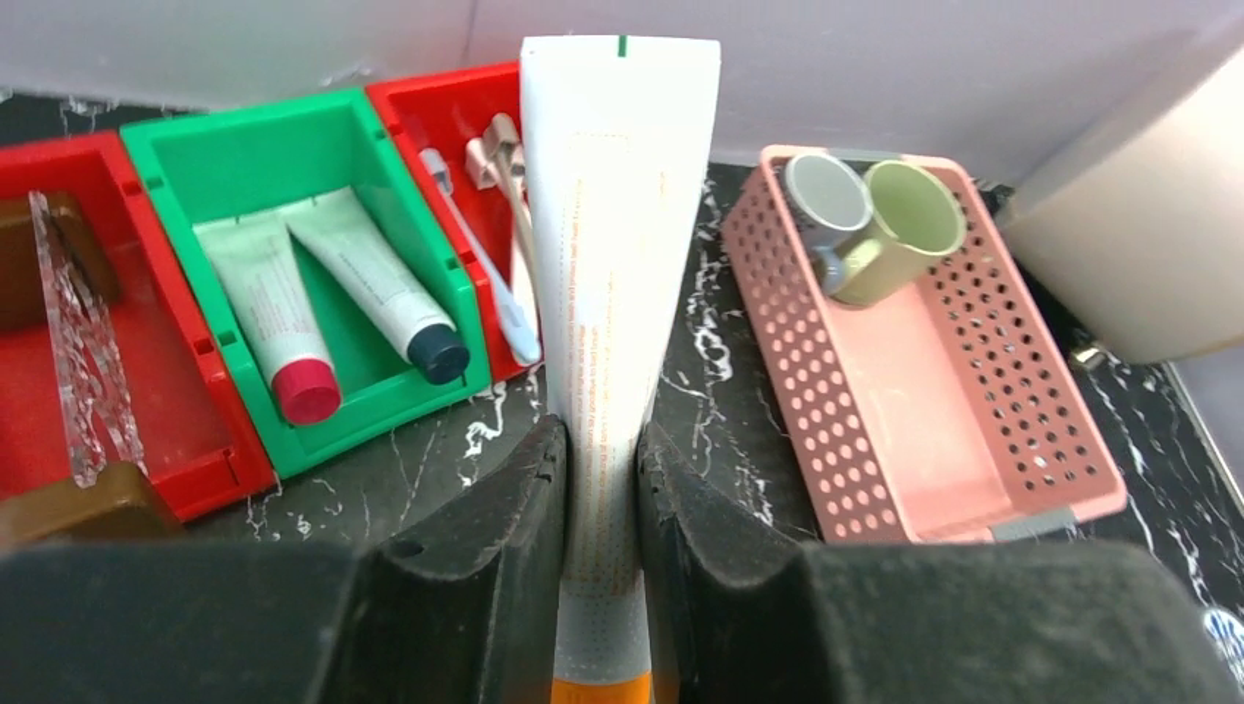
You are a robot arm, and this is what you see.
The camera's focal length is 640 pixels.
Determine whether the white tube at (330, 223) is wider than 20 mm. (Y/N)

Y

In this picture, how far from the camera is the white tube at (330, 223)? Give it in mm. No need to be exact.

385 mm

